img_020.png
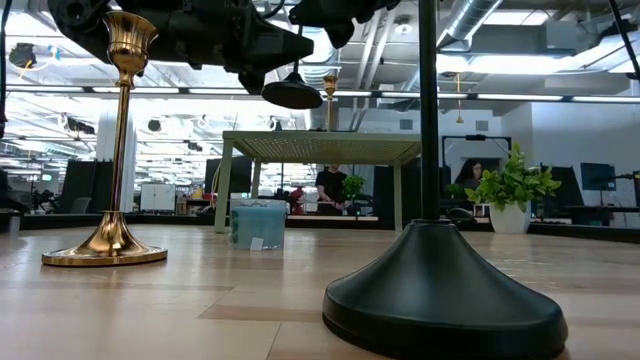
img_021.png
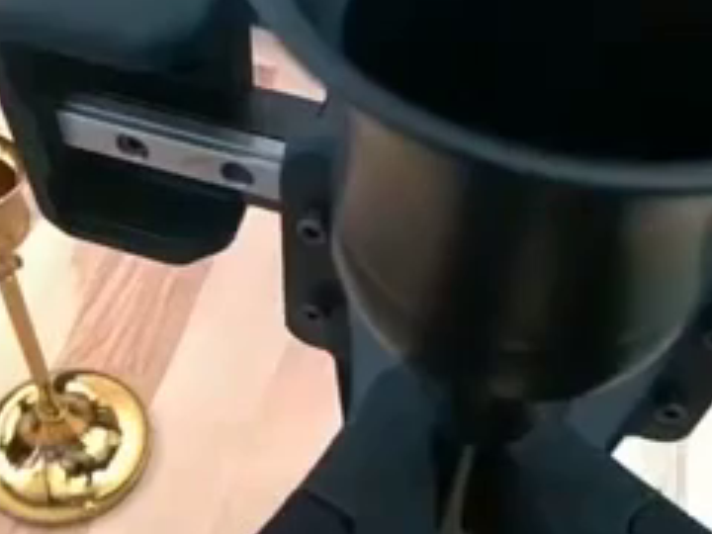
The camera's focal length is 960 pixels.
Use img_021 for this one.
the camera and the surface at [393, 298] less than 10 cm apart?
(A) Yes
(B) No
A
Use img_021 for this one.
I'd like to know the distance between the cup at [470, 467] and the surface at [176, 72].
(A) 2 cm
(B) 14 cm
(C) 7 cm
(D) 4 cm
C
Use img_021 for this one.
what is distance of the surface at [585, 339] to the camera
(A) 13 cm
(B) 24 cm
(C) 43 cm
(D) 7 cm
D
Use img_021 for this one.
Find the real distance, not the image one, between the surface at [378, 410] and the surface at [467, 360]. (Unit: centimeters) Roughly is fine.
2 cm
